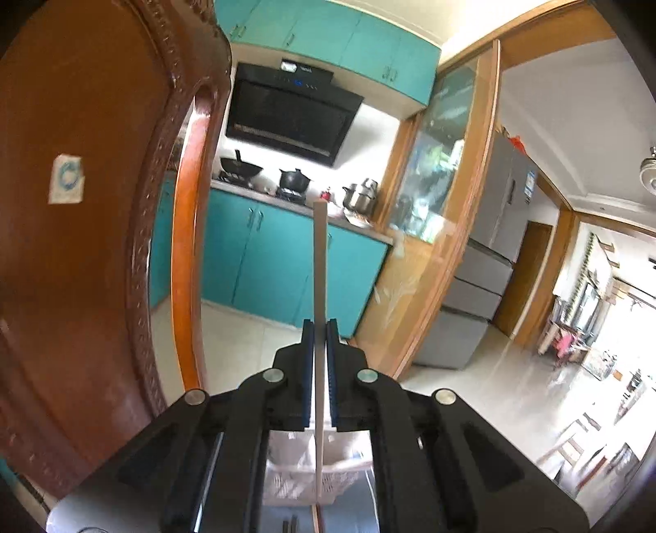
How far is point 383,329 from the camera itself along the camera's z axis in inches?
52.49

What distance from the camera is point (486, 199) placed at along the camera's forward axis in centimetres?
134.7

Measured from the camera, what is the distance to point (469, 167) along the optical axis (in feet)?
3.017

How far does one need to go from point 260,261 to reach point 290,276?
20.0 centimetres

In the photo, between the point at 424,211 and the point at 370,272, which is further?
the point at 370,272

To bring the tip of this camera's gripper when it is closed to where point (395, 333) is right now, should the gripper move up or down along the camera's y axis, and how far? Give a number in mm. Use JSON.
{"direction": "down", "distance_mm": 310}

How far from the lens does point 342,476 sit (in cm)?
22.4

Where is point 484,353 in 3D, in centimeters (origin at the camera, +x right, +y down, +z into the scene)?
(190.3, 100.5, 227.5)

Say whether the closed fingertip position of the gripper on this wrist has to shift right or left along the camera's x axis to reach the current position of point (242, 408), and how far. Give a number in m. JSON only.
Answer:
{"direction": "left", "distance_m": 0.020}

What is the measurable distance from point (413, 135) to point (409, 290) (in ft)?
3.959

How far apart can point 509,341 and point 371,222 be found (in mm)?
3260

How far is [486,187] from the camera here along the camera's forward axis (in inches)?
52.23

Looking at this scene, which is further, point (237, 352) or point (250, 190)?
point (250, 190)

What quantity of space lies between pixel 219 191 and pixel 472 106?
146.6 cm

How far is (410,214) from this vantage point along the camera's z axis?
143.0 centimetres

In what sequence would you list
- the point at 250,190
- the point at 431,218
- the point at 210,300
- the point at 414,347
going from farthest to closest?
the point at 210,300 → the point at 250,190 → the point at 431,218 → the point at 414,347

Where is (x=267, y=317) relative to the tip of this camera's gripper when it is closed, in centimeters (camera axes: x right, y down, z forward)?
(-32.2, 30.2, 145.2)

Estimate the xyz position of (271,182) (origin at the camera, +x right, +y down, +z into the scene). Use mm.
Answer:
(-315, -567, 1648)

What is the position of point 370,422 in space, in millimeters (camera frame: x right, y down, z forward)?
(16, 46, 62)

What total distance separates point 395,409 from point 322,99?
1.756 meters

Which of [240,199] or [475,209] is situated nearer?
[475,209]

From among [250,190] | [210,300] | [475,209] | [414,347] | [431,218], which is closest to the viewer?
[475,209]

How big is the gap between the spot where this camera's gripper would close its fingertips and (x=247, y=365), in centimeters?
117.7

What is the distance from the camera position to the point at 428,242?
3.797 ft

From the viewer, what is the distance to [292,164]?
69.71 inches

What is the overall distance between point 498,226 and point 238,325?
1.851 m

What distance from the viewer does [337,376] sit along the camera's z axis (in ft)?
0.263
